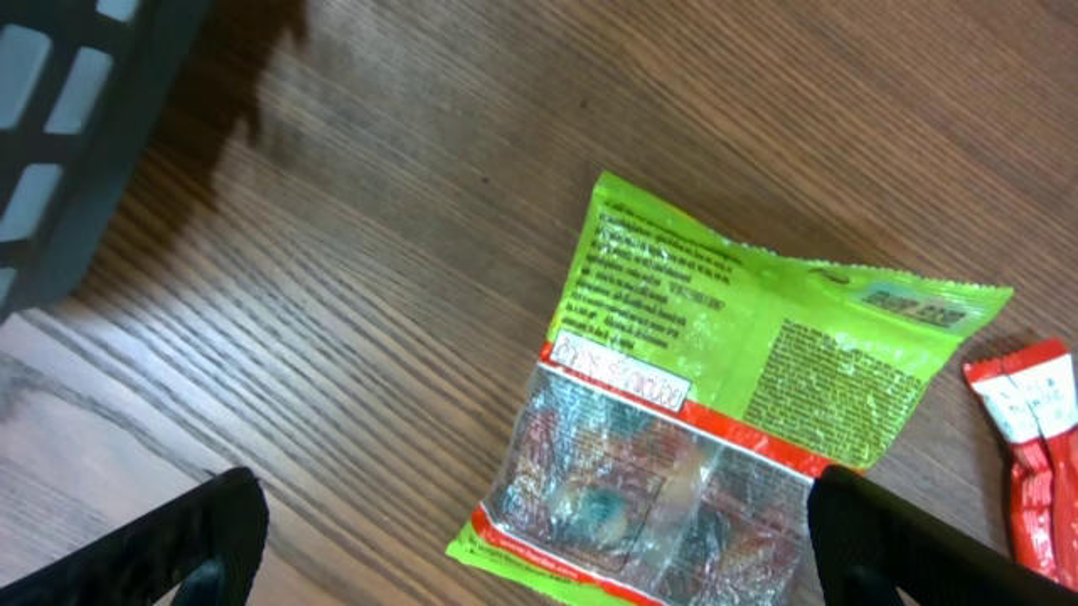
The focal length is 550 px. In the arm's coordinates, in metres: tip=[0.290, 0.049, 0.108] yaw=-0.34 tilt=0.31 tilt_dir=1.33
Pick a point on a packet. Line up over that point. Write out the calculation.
Packet: at (738, 364)
Going straight down, the gripper lands at: (547, 355)
Offset right in the picture ≈ 0.065 m
Offset up in the picture ≈ 0.001 m
Picture right, in the arm's axes = (cos(yaw), sin(yaw)) = (cos(-0.34), sin(-0.34)) = (0.943, -0.333)
Picture up, in the arm's axes = (-sin(yaw), cos(yaw)) = (0.333, 0.943)
Move = offset right * picture right + offset up * picture up = 0.065 * (0.943, -0.333) + 0.001 * (0.333, 0.943) = (0.062, -0.021) m
Target = tip + move = (0.290, 0.049) + (0.062, -0.021) = (0.352, 0.028) m
Distance to move = sqrt(0.062^2 + (-0.021)^2) = 0.065 m
Lined up before the move (within 0.02 m)? 0.065 >= 0.02, so no
